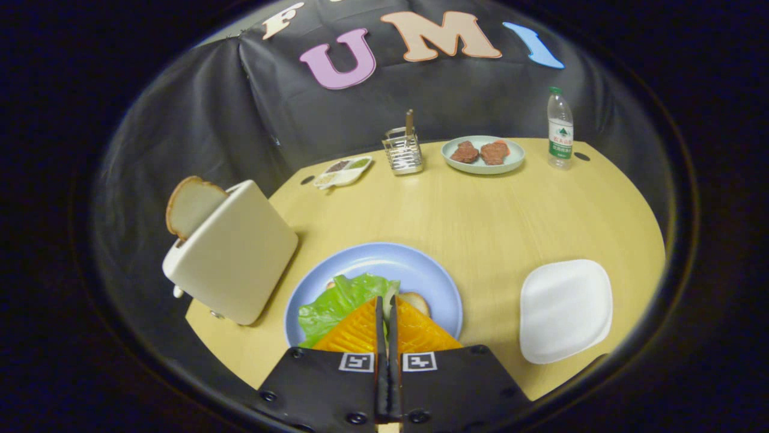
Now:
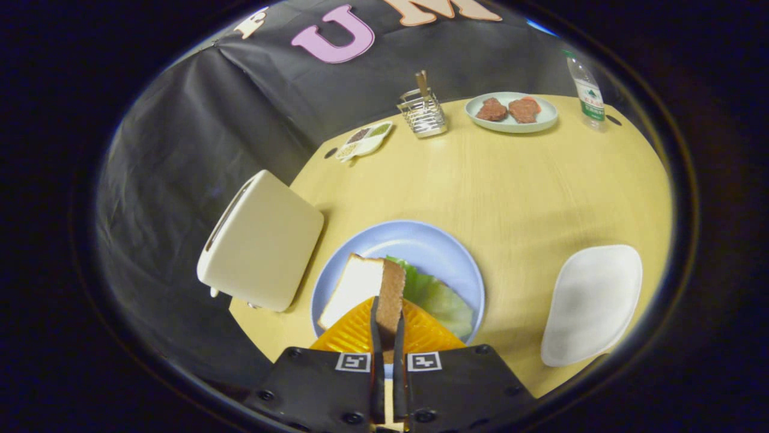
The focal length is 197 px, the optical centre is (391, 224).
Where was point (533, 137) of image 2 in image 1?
[499, 178]
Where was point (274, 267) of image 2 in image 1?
[246, 277]
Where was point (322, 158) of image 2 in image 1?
[298, 184]
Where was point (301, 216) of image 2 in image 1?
[278, 232]
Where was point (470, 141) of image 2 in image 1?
[442, 180]
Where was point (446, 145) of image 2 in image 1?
[420, 183]
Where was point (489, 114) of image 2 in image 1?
[462, 156]
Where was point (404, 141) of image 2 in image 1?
[381, 176]
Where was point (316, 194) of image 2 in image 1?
[291, 217]
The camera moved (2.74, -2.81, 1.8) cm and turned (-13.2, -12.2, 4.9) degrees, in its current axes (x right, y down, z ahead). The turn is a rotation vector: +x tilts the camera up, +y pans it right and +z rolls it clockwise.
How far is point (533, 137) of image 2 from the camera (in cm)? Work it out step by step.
In image 1: (499, 178)
Lens distortion: too large to triangulate
Depth by eye ≈ 25.0 cm
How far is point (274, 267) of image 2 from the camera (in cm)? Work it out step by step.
In image 1: (246, 277)
Lens distortion: too large to triangulate
Depth by eye ≈ 25.5 cm
